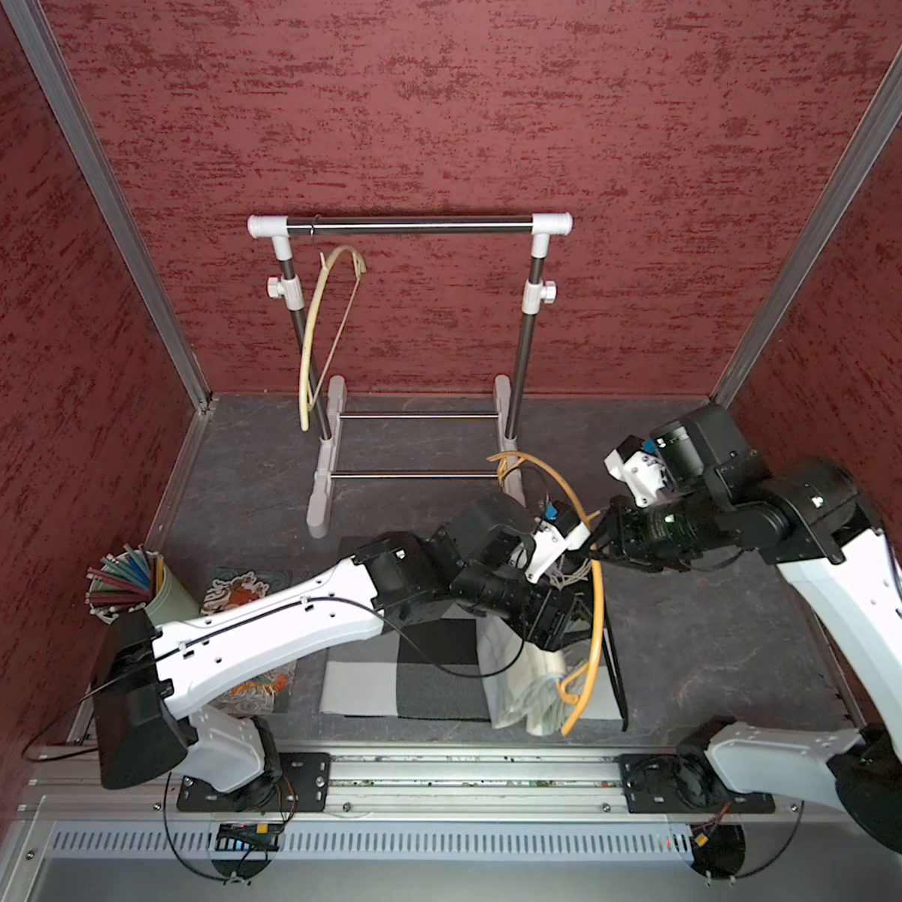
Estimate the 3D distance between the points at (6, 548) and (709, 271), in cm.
121.4
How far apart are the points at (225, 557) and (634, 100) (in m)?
1.00
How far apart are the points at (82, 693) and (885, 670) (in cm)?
104.2
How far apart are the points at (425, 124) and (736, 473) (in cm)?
68.2
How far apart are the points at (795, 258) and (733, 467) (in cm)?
73.8
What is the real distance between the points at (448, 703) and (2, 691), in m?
0.59
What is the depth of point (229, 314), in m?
1.10
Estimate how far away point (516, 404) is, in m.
1.01
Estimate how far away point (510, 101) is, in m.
0.80
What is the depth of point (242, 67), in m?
0.77
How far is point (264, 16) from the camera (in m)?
0.72
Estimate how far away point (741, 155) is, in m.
0.87
